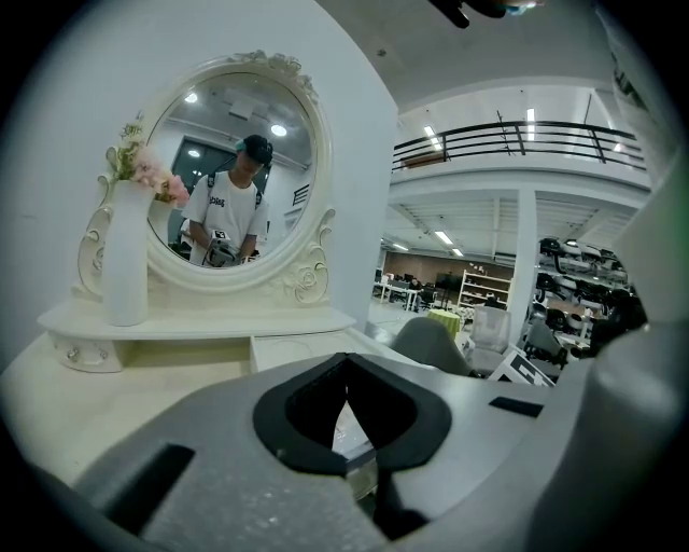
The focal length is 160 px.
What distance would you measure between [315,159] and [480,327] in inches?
75.25

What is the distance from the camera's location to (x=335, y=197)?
0.513 metres

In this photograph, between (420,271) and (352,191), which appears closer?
(352,191)

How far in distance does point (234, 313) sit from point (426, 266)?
6.398 meters

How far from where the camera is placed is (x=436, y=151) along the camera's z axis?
2323 mm

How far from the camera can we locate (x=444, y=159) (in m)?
2.237

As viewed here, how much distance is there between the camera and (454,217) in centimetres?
331.4

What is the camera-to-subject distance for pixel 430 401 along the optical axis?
0.050 metres

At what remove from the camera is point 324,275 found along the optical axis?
0.516 m

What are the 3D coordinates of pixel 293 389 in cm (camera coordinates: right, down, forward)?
(-2.3, 5.2, 6.2)

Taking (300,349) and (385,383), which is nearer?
(385,383)

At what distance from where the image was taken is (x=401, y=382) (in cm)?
6.7

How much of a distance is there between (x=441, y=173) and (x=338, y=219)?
2541 millimetres

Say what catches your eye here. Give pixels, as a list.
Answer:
- mirror [233, 174]
- white vase [127, 259]

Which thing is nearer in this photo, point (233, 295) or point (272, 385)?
point (272, 385)

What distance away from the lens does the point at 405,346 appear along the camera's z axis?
791 millimetres

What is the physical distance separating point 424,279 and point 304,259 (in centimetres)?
618.7

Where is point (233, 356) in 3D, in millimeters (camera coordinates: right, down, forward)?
(-252, 187, 303)
